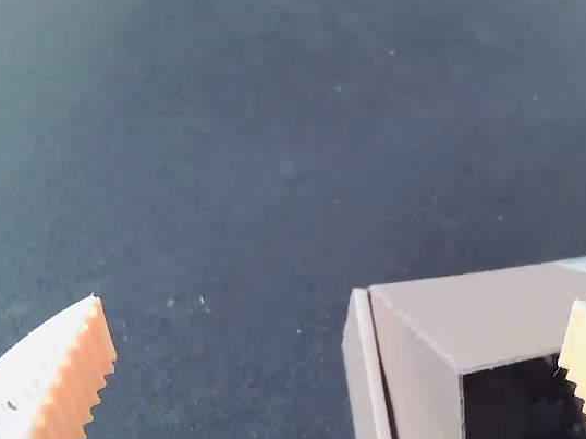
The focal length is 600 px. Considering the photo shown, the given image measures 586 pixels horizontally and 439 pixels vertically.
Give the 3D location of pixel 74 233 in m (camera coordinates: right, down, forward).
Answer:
(-0.150, 0.010, 0.383)

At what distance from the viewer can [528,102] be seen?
1.450 ft

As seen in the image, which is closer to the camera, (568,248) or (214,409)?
(214,409)

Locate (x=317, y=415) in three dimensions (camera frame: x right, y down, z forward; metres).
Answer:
(0.012, 0.110, 0.324)

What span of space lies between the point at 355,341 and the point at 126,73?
29.9 cm

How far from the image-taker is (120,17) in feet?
1.622

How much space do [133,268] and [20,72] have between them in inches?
9.27

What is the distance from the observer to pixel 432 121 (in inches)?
16.91

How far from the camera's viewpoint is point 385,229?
38.4 centimetres

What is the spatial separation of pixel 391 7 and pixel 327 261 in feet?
0.838

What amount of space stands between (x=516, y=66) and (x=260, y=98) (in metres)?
0.215

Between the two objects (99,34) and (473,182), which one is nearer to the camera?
(473,182)

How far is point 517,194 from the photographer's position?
0.398 meters

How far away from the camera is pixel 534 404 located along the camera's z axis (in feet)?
1.037

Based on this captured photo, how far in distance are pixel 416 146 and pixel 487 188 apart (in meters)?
0.059

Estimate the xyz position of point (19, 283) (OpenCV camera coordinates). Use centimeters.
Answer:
(-18.8, 4.3, 36.3)

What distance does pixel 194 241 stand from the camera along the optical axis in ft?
1.247

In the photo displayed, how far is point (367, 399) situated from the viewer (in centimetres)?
25.9

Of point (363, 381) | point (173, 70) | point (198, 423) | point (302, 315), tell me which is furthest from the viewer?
point (173, 70)

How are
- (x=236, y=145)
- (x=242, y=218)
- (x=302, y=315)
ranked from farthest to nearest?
(x=236, y=145), (x=242, y=218), (x=302, y=315)

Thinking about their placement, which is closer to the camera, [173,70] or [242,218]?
[242,218]

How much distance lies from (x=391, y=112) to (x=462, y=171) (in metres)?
0.070

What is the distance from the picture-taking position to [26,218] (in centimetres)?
38.9
